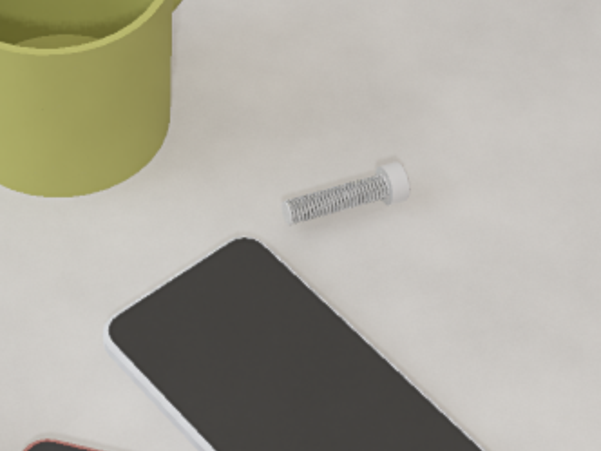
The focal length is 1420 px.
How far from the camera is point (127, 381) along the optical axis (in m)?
0.499

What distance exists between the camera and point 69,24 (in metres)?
0.594

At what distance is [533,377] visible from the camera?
0.516 meters

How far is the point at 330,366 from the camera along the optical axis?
0.501 m

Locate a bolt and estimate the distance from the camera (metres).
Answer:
(352, 194), 0.547 metres

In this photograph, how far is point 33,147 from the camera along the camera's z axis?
52.6cm
